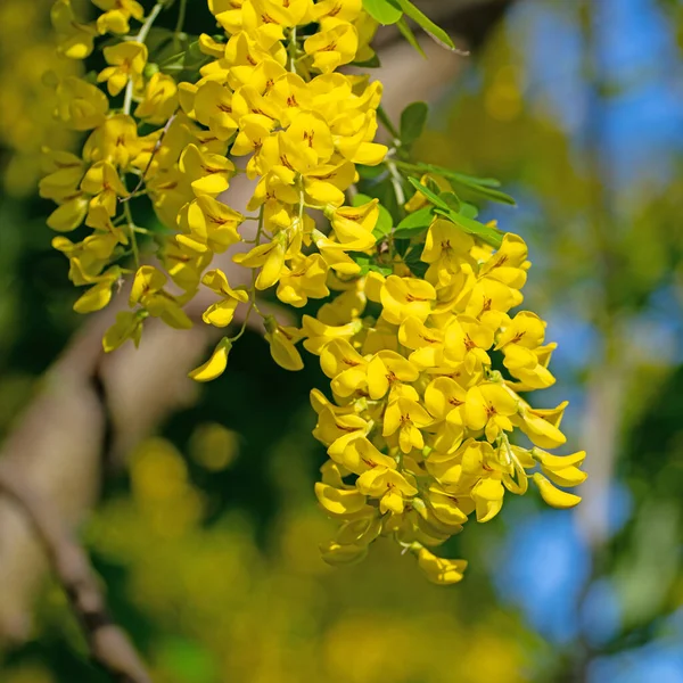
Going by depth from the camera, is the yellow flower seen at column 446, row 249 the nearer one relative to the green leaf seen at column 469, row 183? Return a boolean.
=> True
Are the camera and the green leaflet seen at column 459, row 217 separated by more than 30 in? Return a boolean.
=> False
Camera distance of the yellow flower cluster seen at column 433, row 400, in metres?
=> Approx. 0.498 m.
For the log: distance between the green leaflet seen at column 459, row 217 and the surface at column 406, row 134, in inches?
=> Approx. 4.8 in.
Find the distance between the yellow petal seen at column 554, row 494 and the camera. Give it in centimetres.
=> Approx. 53.4 cm.
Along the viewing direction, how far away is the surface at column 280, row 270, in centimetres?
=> Approx. 50.9 cm.
